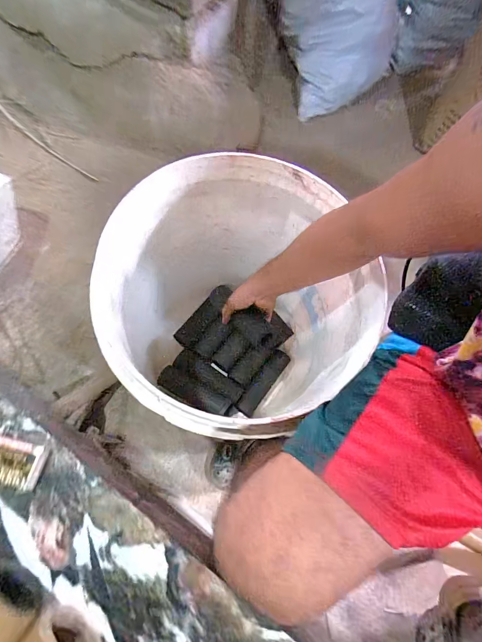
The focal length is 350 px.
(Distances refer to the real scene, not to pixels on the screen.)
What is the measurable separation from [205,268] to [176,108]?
0.517 m

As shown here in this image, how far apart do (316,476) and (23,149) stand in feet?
3.307

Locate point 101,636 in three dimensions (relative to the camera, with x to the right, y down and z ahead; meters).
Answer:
(-0.116, 0.260, 0.299)

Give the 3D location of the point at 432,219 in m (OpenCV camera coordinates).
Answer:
(0.195, -0.103, 0.349)

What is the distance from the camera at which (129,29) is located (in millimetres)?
791

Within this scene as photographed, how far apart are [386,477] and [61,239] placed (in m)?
0.861

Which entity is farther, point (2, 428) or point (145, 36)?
point (145, 36)

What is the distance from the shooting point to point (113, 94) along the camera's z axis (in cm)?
89.6

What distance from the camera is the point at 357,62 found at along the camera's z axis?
1132 millimetres

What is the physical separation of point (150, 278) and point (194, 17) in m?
0.661

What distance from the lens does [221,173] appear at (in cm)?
53.0

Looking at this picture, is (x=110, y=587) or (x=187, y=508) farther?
(x=187, y=508)

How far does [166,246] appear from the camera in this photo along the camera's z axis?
0.673m

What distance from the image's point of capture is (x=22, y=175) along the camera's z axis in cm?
85.1

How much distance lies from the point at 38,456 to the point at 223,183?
447mm

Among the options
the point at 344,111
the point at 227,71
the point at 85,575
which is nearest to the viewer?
the point at 85,575

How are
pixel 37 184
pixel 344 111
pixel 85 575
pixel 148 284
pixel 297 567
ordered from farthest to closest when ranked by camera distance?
pixel 344 111, pixel 37 184, pixel 148 284, pixel 85 575, pixel 297 567

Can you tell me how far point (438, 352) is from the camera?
1.234ft

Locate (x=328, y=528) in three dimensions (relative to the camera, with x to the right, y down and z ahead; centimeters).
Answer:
(7.2, 17.0, 29.5)

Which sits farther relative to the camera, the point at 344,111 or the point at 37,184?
the point at 344,111

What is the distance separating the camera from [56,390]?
774 mm

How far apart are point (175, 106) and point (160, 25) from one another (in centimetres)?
18.0

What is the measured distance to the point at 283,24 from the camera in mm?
1051
